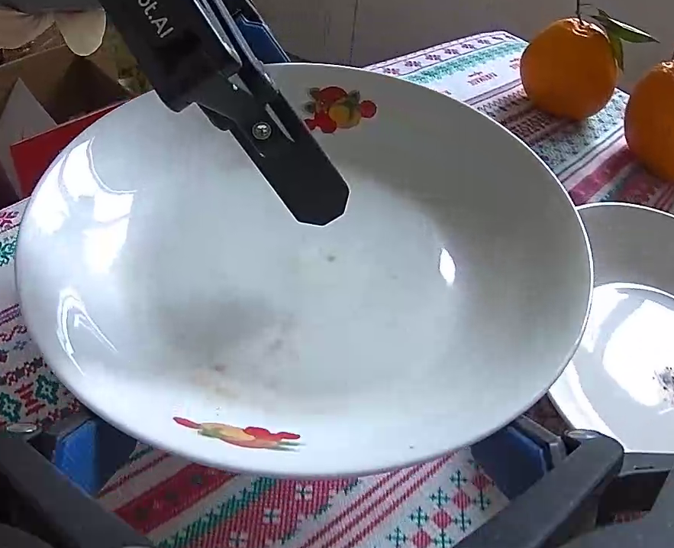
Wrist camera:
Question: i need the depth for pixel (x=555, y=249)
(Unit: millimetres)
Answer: Estimated at 166 millimetres.

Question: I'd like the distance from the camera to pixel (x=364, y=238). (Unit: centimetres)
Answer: It's roughly 19.5 centimetres from the lens.

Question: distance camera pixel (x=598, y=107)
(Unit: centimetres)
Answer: 40.6 centimetres or so.

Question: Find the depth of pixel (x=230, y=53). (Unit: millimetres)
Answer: Pixel (x=230, y=53) sits about 125 millimetres away.

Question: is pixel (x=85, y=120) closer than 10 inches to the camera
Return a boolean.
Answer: False

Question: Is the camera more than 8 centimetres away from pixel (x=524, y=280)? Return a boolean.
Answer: True

